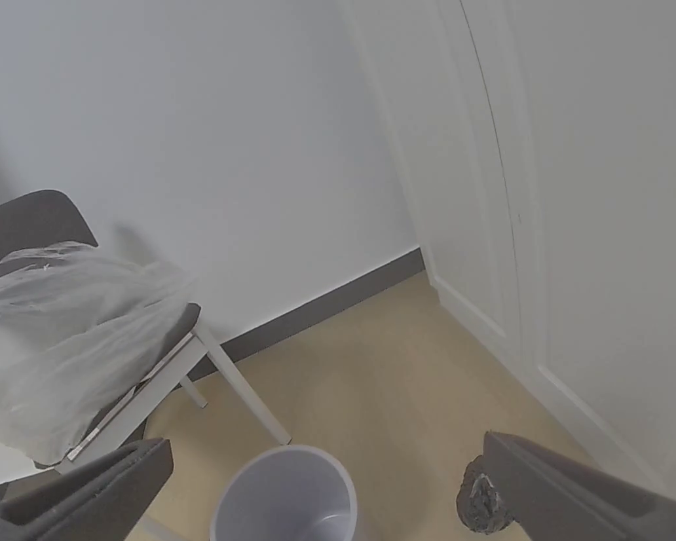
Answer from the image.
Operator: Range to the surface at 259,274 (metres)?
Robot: 1.041 m
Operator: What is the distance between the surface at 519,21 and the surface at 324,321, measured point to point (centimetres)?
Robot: 101.4 cm
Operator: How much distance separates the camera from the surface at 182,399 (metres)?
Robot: 1.064 m
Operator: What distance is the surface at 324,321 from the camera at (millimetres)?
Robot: 1164 mm
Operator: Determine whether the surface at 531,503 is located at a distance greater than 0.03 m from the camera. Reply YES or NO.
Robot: YES
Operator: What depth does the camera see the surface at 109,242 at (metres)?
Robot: 0.869 m
